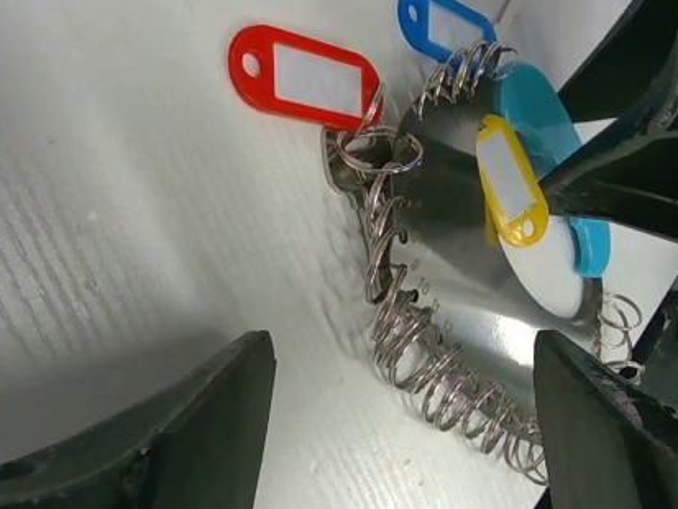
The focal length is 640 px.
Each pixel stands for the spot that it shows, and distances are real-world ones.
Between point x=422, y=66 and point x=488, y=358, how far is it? About 104 millimetres
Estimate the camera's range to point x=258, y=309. About 160 millimetres
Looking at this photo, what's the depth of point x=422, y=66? About 206 millimetres
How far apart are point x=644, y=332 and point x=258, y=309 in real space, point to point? About 263 millimetres
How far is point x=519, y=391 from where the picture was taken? About 237 millimetres
